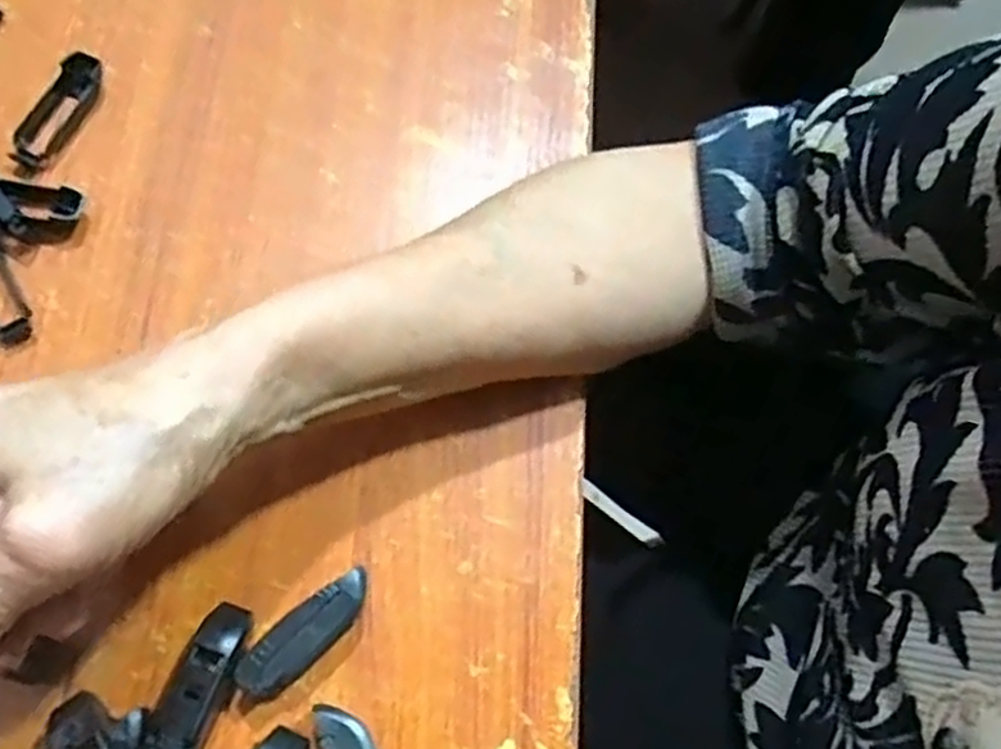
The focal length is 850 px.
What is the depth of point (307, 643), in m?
0.292
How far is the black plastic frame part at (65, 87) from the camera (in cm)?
37.2
